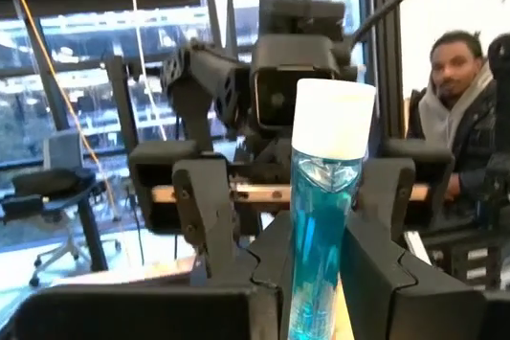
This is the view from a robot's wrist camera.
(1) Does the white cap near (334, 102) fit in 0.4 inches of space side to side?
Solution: No.
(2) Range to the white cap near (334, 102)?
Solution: Looks like 3.2 inches.
